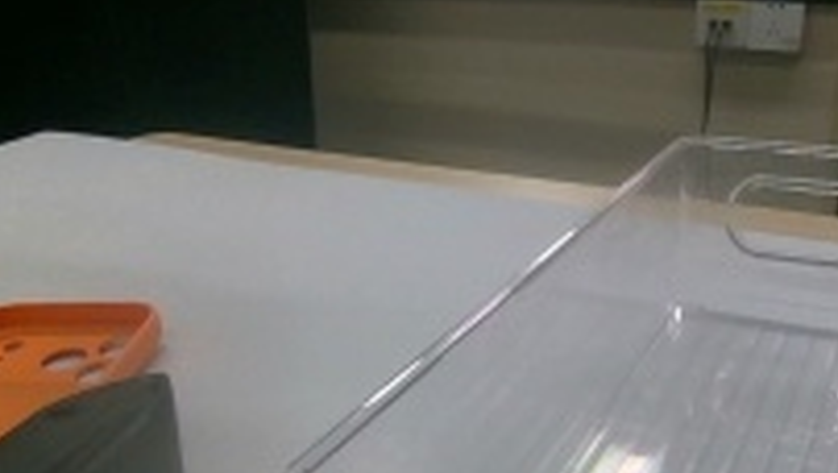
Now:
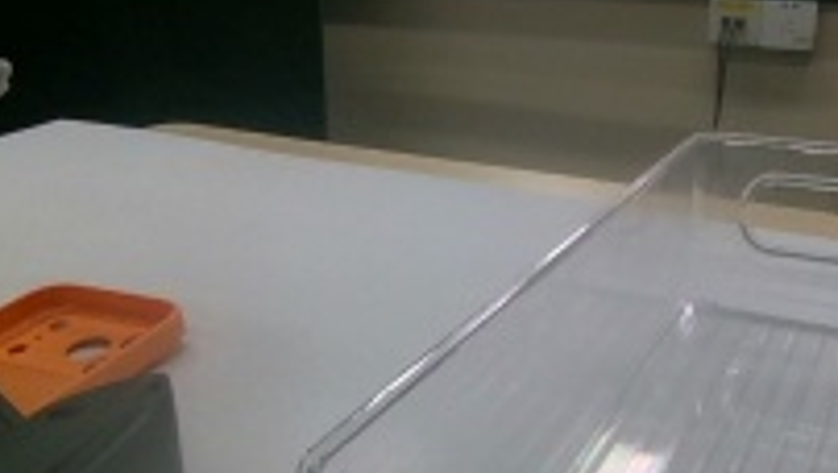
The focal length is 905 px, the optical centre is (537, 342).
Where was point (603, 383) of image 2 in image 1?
[592, 390]
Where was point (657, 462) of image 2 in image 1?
[648, 466]
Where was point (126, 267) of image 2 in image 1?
[112, 279]
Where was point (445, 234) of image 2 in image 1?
[433, 241]
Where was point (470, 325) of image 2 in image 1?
[454, 335]
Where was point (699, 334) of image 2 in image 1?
[687, 337]
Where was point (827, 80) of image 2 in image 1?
[815, 82]
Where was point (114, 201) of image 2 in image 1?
[99, 212]
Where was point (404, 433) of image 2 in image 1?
[388, 445]
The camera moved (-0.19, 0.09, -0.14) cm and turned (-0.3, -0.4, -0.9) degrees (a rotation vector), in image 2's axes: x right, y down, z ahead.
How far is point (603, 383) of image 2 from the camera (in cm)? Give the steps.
Match in image 1: (592, 390)
Lens distortion: small
Without the rotation = (592, 390) rotated by (0.3, 0.4, 0.9) degrees = (598, 386)
Disparity in x = 598 - 603 = -5 px, too small to triangulate
Depth by eye ≈ 29.5 cm
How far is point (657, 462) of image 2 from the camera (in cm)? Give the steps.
Match in image 1: (648, 466)
Lens distortion: small
Without the rotation = (648, 466) rotated by (0.3, 0.4, 0.9) degrees = (652, 463)
Disparity in x = 652 - 657 = -5 px, too small to triangulate
Depth by eye ≈ 27.9 cm
